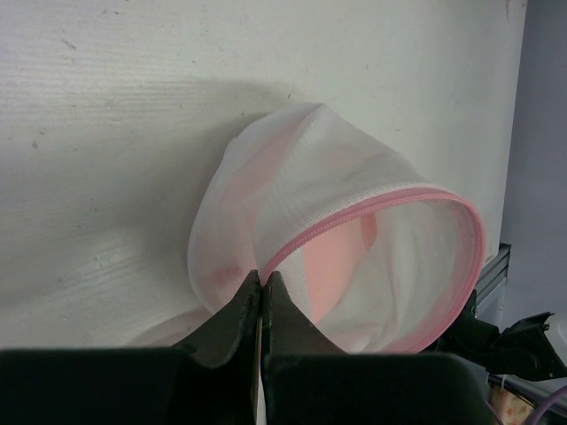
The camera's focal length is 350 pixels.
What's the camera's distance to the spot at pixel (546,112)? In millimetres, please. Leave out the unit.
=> 618
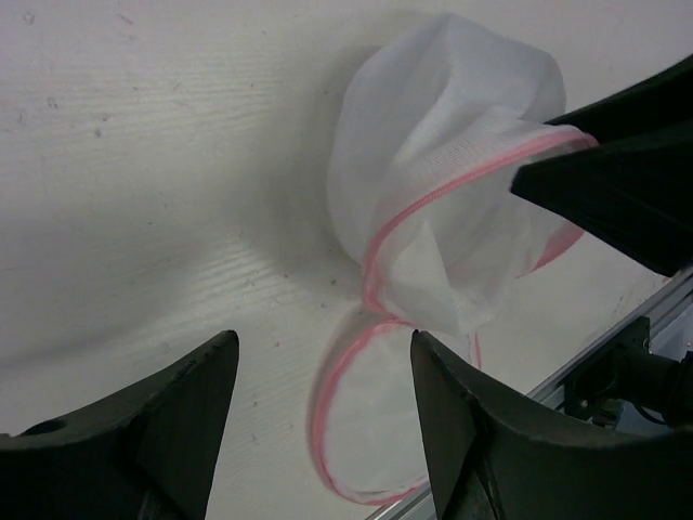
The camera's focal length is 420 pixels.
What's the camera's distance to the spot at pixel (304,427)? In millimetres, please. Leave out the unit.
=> 265
